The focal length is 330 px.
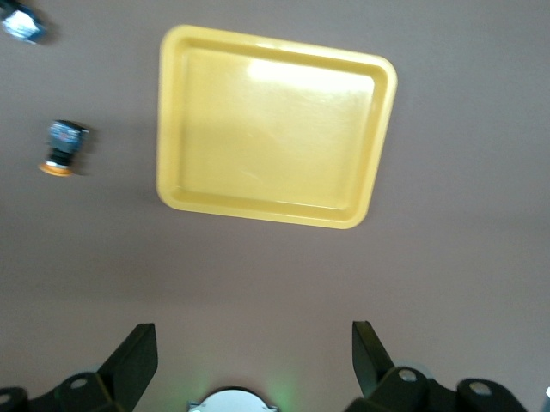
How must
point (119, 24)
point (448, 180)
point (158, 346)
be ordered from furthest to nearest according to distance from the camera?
1. point (158, 346)
2. point (448, 180)
3. point (119, 24)

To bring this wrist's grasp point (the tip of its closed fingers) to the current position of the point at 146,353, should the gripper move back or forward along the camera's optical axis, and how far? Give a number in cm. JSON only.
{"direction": "back", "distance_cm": 2.6}

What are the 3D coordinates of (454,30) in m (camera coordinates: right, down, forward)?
(0.257, -0.257, 0.478)

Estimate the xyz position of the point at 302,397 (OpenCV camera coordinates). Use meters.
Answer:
(0.052, 0.399, 0.691)

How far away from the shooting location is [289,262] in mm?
589

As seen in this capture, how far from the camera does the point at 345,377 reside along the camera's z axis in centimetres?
67.7

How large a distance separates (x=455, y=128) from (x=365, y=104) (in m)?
0.150

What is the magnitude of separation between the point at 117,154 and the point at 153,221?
12.2cm

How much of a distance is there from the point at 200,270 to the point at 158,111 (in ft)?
0.909

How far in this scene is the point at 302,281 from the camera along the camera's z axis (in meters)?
0.602

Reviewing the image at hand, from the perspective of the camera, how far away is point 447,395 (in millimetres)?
102

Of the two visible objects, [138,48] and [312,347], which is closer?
[138,48]

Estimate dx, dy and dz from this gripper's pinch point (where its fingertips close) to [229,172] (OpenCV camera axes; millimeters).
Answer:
(-66, -115, 373)

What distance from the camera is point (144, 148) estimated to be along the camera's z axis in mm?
521

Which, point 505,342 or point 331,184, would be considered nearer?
point 331,184

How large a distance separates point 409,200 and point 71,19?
578mm

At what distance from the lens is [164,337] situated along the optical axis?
63.4 centimetres

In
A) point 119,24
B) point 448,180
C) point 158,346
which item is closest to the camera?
point 119,24

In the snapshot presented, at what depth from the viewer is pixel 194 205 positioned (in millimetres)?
526

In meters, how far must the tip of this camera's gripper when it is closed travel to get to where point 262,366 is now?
0.562

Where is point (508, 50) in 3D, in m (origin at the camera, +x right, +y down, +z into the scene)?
(0.343, -0.233, 0.488)

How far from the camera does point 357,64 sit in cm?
47.7

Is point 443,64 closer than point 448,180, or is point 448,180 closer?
point 443,64

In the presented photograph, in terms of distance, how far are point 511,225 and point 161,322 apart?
657 millimetres

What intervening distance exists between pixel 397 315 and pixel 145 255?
47.8cm

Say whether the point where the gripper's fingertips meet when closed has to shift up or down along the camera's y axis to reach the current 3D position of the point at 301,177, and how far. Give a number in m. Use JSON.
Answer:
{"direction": "up", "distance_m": 0.109}

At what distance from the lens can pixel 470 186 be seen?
1.818 feet
